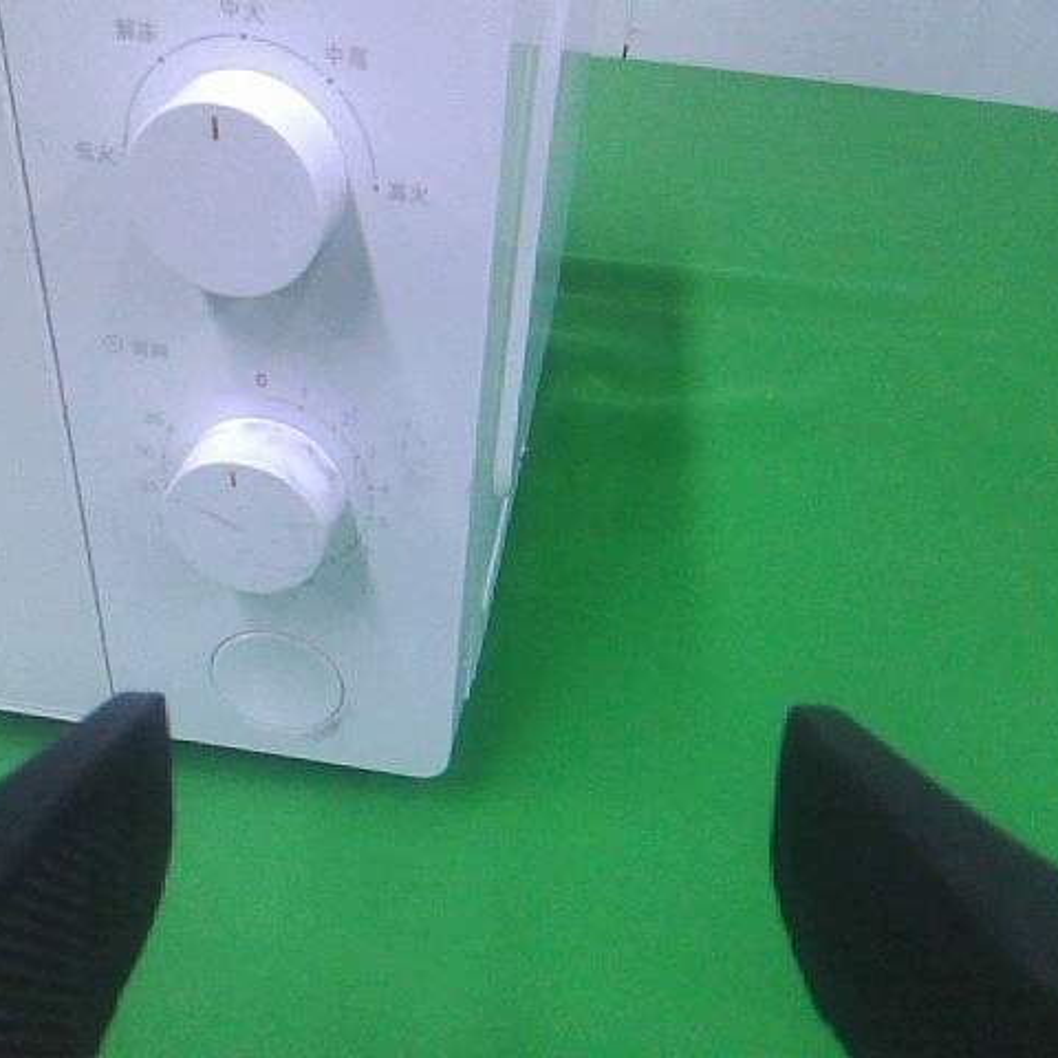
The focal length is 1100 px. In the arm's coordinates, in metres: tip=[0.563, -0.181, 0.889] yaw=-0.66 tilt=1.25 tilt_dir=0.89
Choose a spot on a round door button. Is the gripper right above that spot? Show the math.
Round door button: at (278, 677)
Where the gripper would land: below the image
Offset right in the image ≈ -0.041 m
Offset up in the image ≈ 0.118 m
Image right, in the arm's axes = (cos(yaw), sin(yaw)) = (cos(-0.66), sin(-0.66)) = (0.790, -0.613)
Image up, in the arm's axes = (-sin(yaw), cos(yaw)) = (0.613, 0.790)
Move = offset right × image right + offset up × image up = -0.041 × (0.790, -0.613) + 0.118 × (0.613, 0.790) = (0.040, 0.118) m
Goal = tip + move = (0.563, -0.181) + (0.040, 0.118) = (0.603, -0.063) m
Length of the move = √(0.040² + 0.118²) = 0.125 m
Lined up (within 0.02 m)? 0.125 ≥ 0.02, so no
